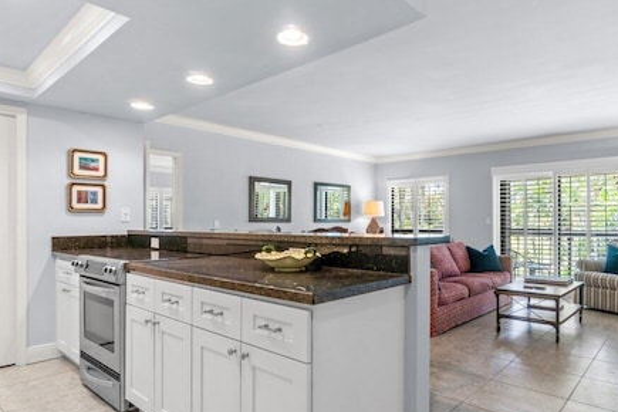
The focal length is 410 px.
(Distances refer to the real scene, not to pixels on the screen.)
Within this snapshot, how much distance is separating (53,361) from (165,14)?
304cm

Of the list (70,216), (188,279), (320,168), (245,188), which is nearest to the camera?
(188,279)

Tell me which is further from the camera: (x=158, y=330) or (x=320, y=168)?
(x=320, y=168)

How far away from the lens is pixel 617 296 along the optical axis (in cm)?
465

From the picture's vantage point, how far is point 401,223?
843 centimetres

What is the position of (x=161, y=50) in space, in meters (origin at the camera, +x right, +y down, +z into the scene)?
(-0.85, -0.90, 2.53)

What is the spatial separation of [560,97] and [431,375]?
3288 millimetres

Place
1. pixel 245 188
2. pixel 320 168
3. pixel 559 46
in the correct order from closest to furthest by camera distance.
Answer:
pixel 559 46, pixel 245 188, pixel 320 168

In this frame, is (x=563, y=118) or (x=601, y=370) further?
(x=563, y=118)

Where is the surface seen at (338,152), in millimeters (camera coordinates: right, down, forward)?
(569, -967, 7766)

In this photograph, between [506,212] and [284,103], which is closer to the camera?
[284,103]

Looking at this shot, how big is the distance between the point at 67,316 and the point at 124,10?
2.40 m

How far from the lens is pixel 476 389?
2687 millimetres

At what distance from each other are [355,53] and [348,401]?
270 centimetres

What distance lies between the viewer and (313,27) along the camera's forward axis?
2.18 metres

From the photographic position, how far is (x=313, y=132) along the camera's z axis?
627cm

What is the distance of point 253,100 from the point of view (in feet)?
15.4

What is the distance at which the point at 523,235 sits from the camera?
22.1 ft

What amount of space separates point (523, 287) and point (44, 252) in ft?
14.9

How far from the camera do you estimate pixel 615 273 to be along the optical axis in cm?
495

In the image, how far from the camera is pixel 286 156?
6857 mm

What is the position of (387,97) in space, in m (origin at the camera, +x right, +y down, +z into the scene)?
(0.85, -1.15, 4.50)

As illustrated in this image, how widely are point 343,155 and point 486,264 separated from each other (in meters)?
3.50
